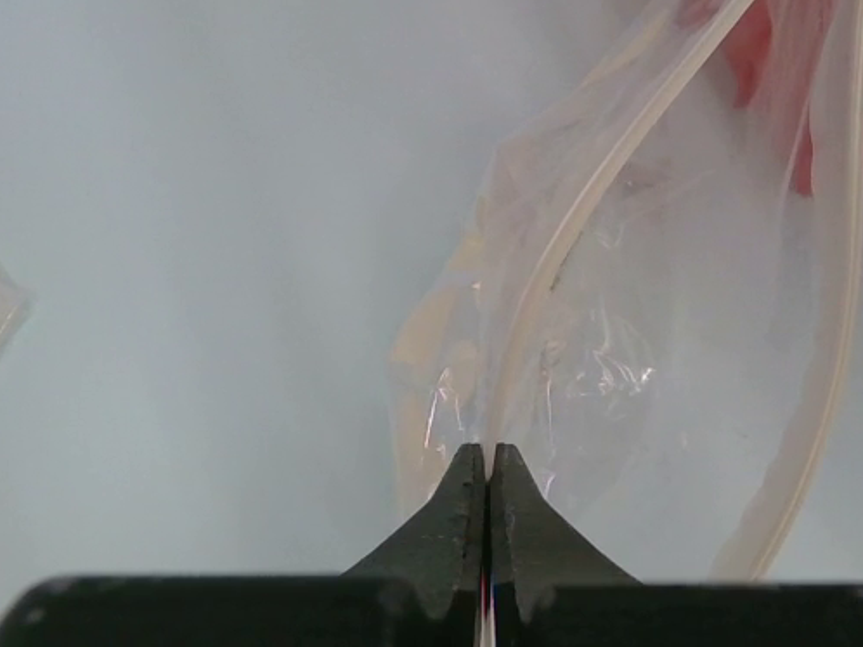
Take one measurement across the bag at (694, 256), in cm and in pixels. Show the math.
Physical size ~ 19.7 cm
Endpoints: (474, 220), (857, 284)
Size in the image = sqrt((857 - 474)**2 + (284 - 220)**2) = 388 px
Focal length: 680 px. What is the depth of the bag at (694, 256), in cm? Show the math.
Depth = focal length * physical size / size in the image = 680 * 19.7 / 388 = 34.5 cm
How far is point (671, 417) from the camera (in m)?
0.339
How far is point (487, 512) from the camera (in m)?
0.107
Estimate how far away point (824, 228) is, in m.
0.339
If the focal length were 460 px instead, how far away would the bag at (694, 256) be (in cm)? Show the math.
Depth = focal length * physical size / size in the image = 460 * 19.7 / 388 = 23.4 cm
